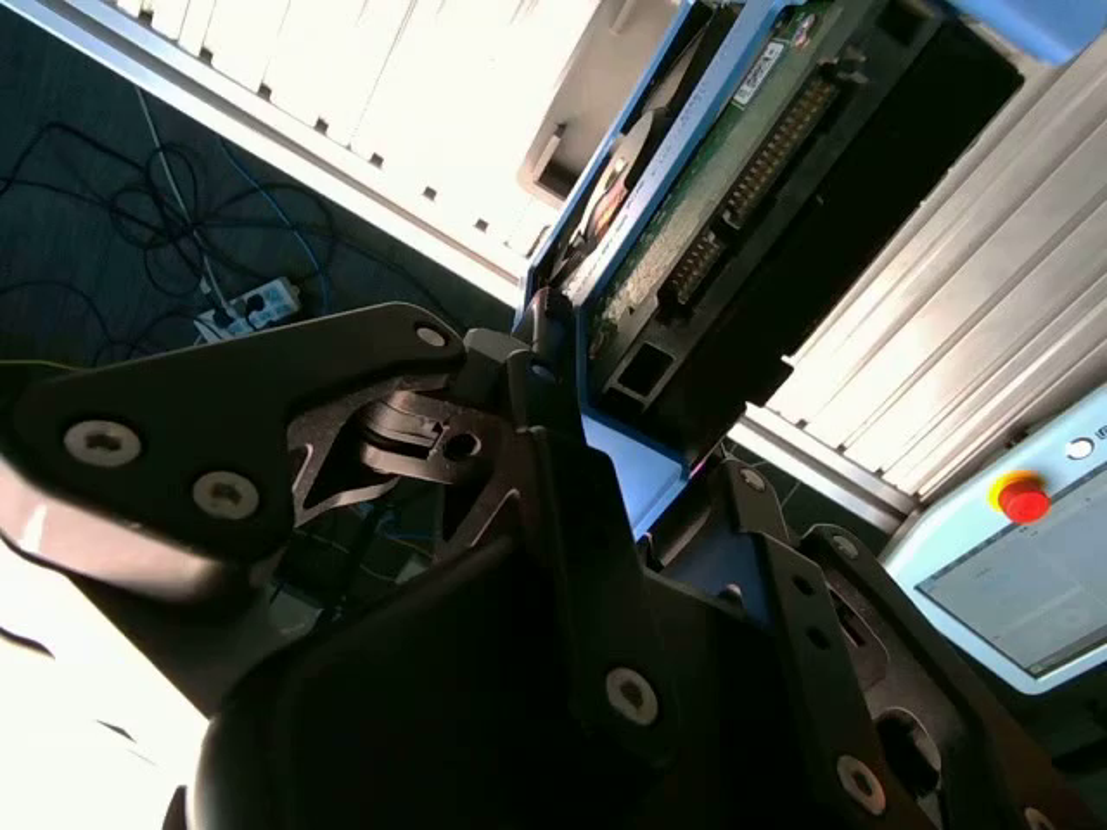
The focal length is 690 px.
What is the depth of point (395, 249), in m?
1.329
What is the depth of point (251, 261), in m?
1.358
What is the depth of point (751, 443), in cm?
53.2
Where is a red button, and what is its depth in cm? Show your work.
Location: (1024, 502)
Edges: (1011, 484), (1036, 519)
Apparent size = sqrt((1036 - 1011)**2 + (519 - 484)**2) = 43 px
Physical size ~ 2.9 cm
Distance = focal length * physical size / apparent size = 690 * 2.9 / 43 = 46.5 cm
